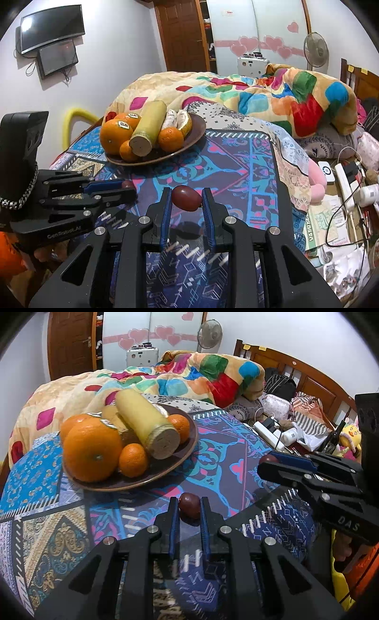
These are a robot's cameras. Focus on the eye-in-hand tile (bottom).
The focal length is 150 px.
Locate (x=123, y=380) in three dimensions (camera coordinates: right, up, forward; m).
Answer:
(-0.322, 0.413, 0.571)

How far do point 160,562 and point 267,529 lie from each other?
104 mm

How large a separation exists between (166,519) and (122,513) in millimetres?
58

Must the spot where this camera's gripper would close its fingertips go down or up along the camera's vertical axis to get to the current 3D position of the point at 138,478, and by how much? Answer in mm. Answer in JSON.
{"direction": "up", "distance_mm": 21}

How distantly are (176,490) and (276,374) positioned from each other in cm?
125.7

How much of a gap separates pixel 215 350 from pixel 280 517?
2.102m

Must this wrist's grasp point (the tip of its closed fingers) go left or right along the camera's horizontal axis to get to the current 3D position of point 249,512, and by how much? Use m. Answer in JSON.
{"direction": "right", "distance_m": 0.061}

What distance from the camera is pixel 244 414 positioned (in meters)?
0.646

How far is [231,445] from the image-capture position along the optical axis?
0.693 feet

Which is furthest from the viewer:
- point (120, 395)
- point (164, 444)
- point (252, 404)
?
point (252, 404)

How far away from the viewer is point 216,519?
88mm

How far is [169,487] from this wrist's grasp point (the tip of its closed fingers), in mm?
30

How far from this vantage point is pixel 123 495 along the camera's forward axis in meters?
0.137

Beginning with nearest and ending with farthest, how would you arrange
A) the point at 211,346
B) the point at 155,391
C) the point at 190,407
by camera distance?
the point at 190,407, the point at 155,391, the point at 211,346

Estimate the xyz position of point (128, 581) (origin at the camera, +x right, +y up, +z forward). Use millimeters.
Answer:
(-25, -47, 40)

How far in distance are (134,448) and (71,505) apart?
0.328ft

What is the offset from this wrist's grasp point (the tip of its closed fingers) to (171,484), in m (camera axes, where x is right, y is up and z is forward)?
(-0.019, 0.014, 0.020)

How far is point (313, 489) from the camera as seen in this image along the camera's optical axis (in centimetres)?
7.6

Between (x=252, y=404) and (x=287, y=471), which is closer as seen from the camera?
(x=287, y=471)

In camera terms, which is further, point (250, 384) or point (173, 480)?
point (250, 384)

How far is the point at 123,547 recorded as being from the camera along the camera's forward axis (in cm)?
6.5

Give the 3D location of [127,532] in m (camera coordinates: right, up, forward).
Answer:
(-0.055, -0.059, 0.110)

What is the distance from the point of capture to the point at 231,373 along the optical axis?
20.18 inches

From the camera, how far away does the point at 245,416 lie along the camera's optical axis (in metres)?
0.653

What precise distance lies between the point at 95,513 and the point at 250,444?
0.753 ft

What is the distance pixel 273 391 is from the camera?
80.5 centimetres
